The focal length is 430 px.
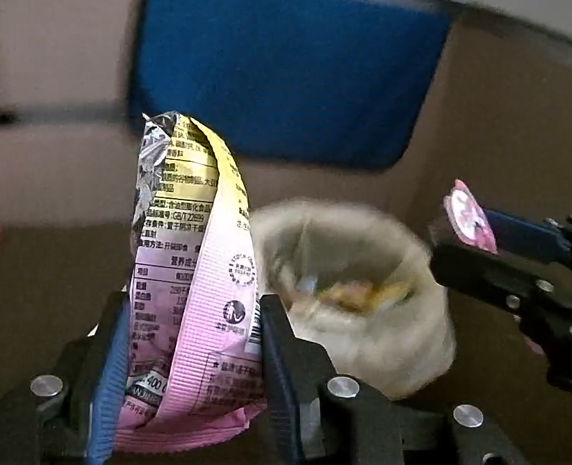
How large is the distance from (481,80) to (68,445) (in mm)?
555

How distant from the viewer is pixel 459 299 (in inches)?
21.94

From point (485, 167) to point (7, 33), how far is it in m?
0.56

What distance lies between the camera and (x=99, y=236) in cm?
44.5

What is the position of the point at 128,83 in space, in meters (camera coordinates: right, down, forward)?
(-0.154, -0.150, 0.390)

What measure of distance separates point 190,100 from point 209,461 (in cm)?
33.9

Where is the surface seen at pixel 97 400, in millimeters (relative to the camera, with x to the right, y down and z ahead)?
(-36, 35, 76)

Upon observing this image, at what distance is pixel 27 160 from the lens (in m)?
0.40

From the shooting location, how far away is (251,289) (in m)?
0.12

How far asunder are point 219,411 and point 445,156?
1.760ft

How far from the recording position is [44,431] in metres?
0.07

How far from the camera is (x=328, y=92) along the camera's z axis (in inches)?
18.69

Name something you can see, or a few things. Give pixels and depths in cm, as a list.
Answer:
- blue panel (289, 71): 44.2 cm
- pale bag (358, 293): 47.9 cm

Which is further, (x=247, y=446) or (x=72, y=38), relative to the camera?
(x=72, y=38)

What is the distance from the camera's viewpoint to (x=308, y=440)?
0.250 feet

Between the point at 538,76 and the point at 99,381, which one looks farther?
the point at 538,76

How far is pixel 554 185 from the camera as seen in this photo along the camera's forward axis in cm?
40.6

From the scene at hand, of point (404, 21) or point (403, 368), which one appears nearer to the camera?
point (403, 368)
